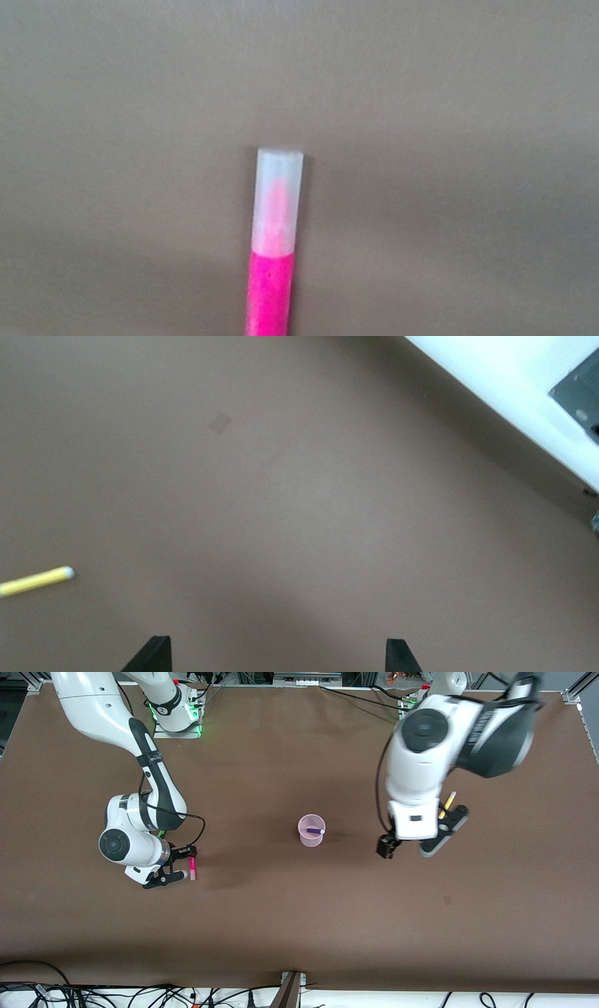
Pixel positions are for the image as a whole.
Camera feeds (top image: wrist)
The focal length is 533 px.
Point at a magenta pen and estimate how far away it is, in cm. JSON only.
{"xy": [265, 335], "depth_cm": 19.5}
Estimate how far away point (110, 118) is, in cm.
18.5
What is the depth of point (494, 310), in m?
0.196
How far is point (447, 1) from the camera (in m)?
0.167
